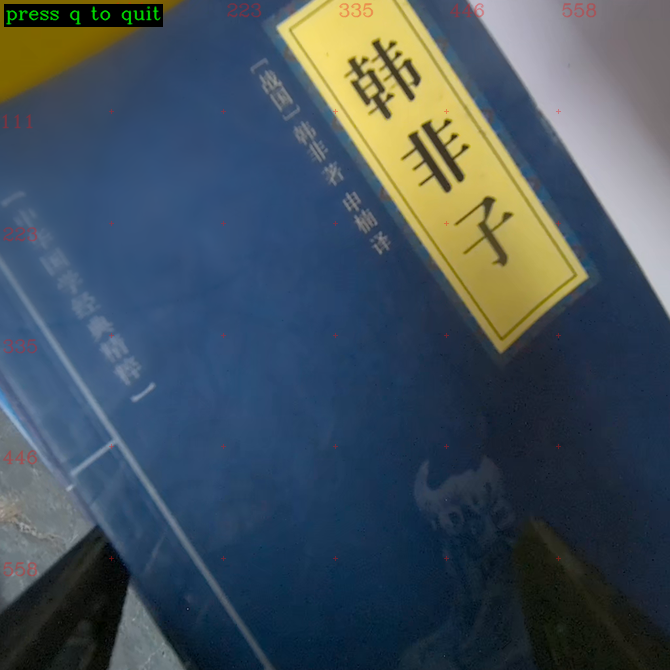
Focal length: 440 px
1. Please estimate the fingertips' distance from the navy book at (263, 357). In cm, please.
3.9 centimeters
